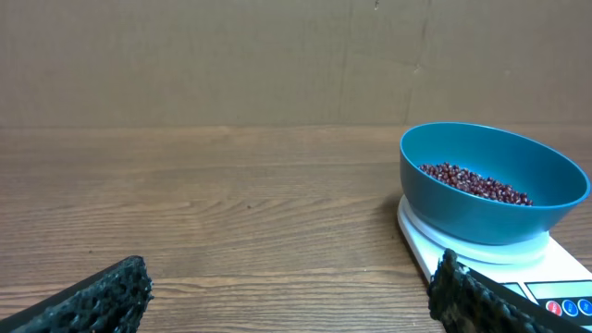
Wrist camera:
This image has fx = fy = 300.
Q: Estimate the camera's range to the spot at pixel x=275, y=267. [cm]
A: The depth is 30.5 cm.
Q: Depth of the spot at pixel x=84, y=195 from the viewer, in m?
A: The spot at pixel x=84, y=195 sits about 0.398 m away.
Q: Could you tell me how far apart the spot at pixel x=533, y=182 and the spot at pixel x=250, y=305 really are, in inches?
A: About 12.9 in apart.
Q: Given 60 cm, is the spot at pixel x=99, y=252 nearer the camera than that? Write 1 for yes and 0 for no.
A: 1
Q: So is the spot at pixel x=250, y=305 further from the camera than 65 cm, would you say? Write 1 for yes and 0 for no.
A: 0
